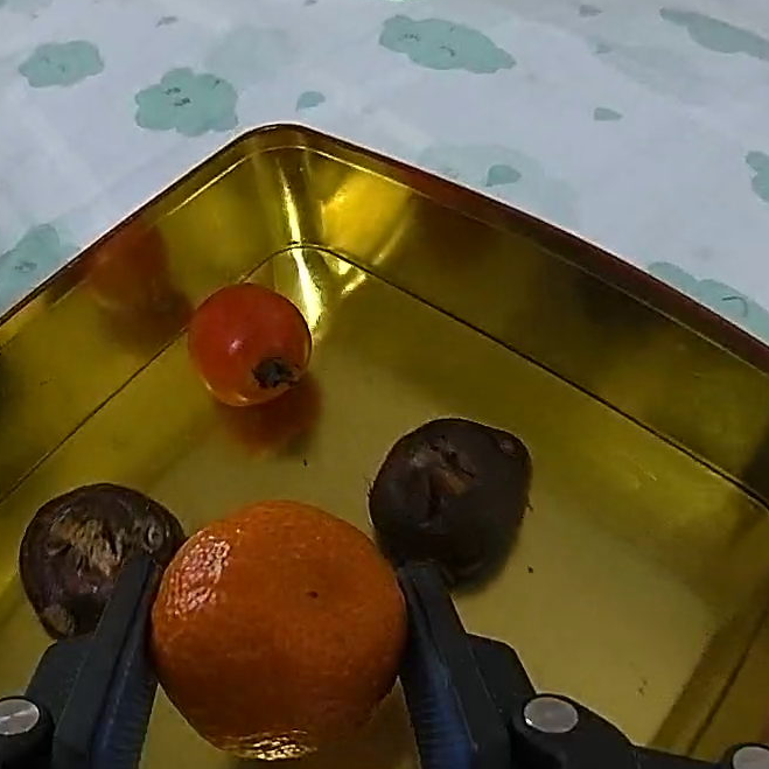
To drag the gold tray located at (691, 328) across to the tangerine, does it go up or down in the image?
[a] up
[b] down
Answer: [b] down
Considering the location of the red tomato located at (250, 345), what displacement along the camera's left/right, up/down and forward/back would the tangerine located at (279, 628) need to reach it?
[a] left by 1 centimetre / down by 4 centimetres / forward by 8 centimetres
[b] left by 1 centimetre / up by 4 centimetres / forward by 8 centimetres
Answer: [b] left by 1 centimetre / up by 4 centimetres / forward by 8 centimetres
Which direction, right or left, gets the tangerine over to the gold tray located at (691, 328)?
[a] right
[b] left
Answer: [a] right
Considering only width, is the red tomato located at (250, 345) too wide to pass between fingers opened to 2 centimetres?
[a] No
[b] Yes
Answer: [b] Yes
